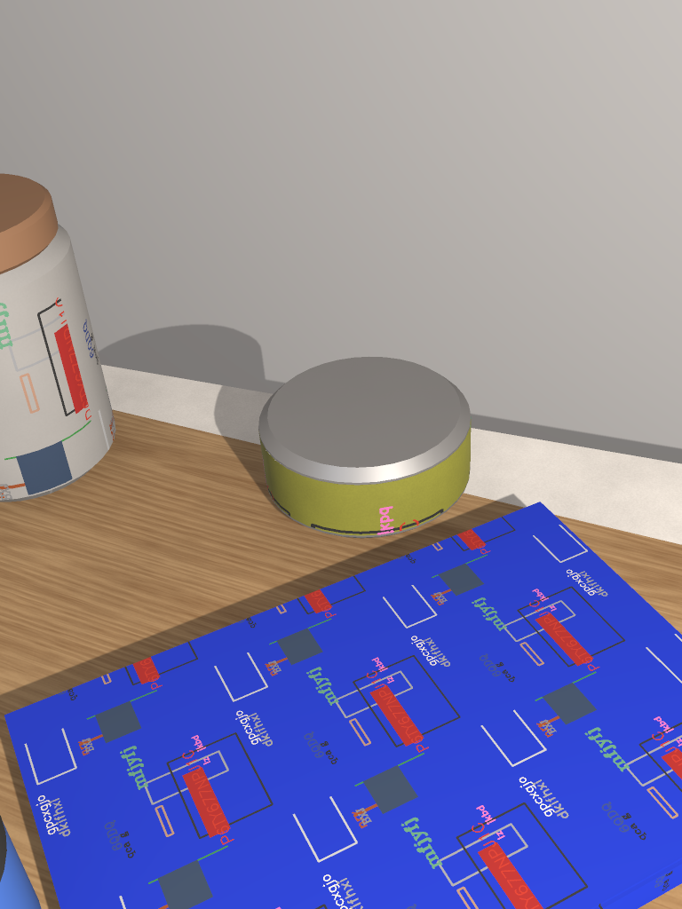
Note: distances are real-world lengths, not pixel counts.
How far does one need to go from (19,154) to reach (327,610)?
0.59 meters

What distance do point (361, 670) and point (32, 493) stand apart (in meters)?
0.17

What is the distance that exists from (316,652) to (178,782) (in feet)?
0.20

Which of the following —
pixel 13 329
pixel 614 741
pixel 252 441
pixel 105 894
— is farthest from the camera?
pixel 252 441

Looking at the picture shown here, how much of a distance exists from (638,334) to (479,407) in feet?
0.45

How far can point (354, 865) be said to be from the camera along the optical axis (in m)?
0.28

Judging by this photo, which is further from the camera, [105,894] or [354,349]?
[354,349]

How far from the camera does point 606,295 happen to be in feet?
2.25

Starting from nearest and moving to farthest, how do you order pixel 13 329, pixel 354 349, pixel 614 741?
pixel 614 741, pixel 13 329, pixel 354 349

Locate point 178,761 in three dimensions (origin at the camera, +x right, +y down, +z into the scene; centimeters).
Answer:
(-4.9, 9.2, 30.6)

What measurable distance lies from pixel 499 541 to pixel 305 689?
3.74 inches

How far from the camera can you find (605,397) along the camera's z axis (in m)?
0.73

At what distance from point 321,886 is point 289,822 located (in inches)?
0.85

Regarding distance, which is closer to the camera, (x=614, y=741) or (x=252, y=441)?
(x=614, y=741)

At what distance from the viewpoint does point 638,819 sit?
11.07 inches

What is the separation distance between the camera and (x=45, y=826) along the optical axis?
0.29m

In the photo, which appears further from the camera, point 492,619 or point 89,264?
point 89,264

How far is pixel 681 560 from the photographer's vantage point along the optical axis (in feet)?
1.24

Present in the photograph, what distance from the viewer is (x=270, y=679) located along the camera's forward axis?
12.96 inches

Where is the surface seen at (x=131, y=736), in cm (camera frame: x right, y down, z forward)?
(-6.4, 8.7, 31.5)

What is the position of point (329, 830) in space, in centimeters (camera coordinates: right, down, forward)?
(-0.3, 10.5, 28.5)

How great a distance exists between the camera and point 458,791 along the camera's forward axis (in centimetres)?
29.2

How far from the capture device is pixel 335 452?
0.39m
